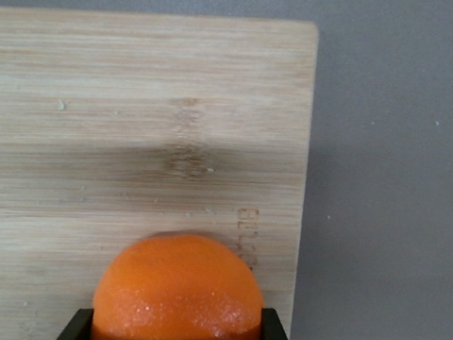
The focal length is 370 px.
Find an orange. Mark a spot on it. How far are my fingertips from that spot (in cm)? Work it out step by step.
Where the fingertips would meet: at (176, 323), depth: about 16.4 cm
Orange: at (178, 299), depth: about 12.9 cm
Forward = object depth - fingertip depth = 12.9 - 16.4 = -3.5 cm
Right of the fingertips: about 0.3 cm
Down from the fingertips: about -2.2 cm
Total distance = sqrt(forward^2 + right^2 + down^2) = sqrt((-3.5)^2 + 0.3^2 + (-2.2)^2) = 4.1 cm
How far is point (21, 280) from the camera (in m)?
0.18
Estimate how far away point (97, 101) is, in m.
0.16
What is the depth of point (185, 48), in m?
0.16
